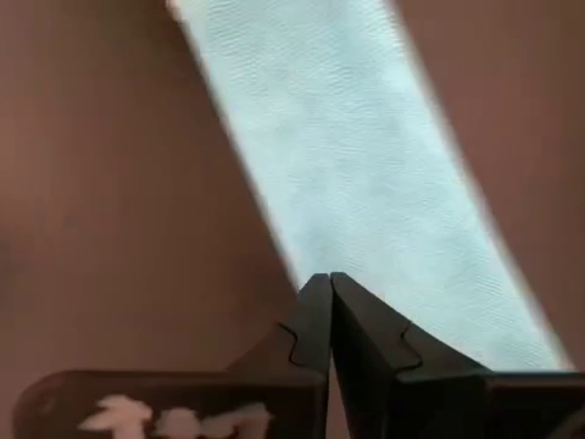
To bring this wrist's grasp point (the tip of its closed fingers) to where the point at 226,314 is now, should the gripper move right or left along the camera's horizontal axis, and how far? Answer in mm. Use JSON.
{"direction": "left", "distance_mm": 38}

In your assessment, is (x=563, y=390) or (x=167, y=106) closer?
(x=563, y=390)

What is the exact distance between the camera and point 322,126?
0.508 ft

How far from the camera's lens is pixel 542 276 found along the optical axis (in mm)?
154

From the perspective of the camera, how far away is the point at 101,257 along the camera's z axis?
0.175m

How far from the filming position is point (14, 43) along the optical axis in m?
0.182

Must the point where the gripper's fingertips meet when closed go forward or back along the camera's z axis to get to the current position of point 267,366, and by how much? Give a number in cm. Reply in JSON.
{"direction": "back", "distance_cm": 5.2}

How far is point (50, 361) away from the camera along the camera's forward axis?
0.178 metres

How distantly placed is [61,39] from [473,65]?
0.181 metres

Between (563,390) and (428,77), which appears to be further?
(428,77)

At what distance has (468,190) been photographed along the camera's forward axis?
15.3 cm

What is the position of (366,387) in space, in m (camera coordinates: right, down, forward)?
(0.013, 0.030, 0.071)

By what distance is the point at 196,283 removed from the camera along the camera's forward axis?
0.170m

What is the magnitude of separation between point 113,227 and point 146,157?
0.034 m

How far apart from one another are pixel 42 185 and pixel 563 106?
0.224 m

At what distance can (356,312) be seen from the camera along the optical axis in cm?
7.9

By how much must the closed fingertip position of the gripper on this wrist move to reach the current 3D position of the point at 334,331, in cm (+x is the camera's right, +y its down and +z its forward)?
(0.0, 0.5, -2.3)

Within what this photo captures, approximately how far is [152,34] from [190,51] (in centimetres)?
2.0

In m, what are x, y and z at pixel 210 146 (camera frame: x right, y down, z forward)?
(-0.035, -0.031, 0.170)

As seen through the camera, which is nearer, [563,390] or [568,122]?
[563,390]

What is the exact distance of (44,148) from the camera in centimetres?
18.0

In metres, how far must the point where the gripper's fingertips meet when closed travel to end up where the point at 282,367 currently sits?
0.053

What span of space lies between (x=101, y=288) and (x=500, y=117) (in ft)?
0.599

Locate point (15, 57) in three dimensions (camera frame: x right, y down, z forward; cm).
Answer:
(-13.0, -7.6, 18.2)

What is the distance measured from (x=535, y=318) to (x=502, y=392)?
0.465ft
